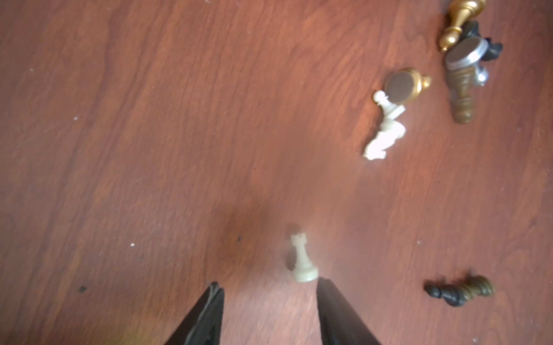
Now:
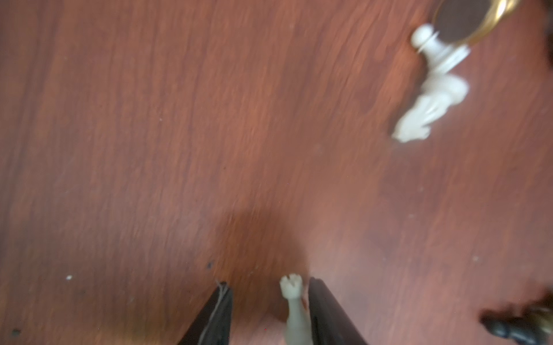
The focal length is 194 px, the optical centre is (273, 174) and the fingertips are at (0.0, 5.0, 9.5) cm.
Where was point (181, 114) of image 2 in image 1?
[227, 131]
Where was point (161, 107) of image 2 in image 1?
[215, 125]
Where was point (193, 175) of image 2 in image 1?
[233, 172]
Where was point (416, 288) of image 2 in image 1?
[381, 262]
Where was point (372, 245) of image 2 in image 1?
[351, 229]
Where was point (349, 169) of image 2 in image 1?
[336, 175]
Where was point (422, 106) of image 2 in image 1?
[380, 138]
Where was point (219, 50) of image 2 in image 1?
[255, 92]
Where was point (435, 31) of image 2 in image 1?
[386, 95]
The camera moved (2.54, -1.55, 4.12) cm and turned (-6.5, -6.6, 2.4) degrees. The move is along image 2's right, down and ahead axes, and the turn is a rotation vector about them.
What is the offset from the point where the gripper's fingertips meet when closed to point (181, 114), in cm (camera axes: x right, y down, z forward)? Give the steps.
Match in image 1: (227, 131)
Lens distortion: small
With the camera's turn undone = (227, 131) rotated by (6.5, 6.6, -2.4) degrees = (247, 110)
Disparity in x = 247 − 181 = 66 px
Pixels from centre = 247 − 273 = -26 px
Depth = (focal length × move right − pixels from centre × move ahead) / disparity = (194 × 2.54 − (-26) × 4.12) / 66 = (492.76 − (-107.12)) / 66 = 599.88 / 66 = 9.1 cm
Right of the camera ≈ -4.4 cm
Down from the camera ≈ -2.6 cm
From the fingertips = (right, down, depth) − fingertips = (-4.4, -2.6, 9.1) − (0.0, 5.0, 9.5) = (-4.4, -7.6, -0.4) cm
Is that point where the fingertips would close? no
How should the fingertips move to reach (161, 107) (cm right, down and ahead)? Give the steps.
Match in image 1: (215, 125)
Lens distortion: small
With the camera's turn undone = (215, 125) rotated by (6.5, 6.6, -2.4) degrees = (235, 105)
Disparity in x = 235 − 161 = 74 px
Pixels from centre = 235 − 273 = -38 px
Depth = (focal length × move right − pixels from centre × move ahead) / disparity = (194 × 2.54 − (-38) × 4.12) / 74 = (492.76 − (-156.56)) / 74 = 649.32 / 74 = 8.8 cm
Right of the camera ≈ -5.1 cm
Down from the camera ≈ -2.8 cm
From the fingertips = (right, down, depth) − fingertips = (-5.1, -2.8, 8.8) − (0.0, 5.0, 9.5) = (-5.1, -7.8, -0.7) cm
Is that point where the fingertips would close? no
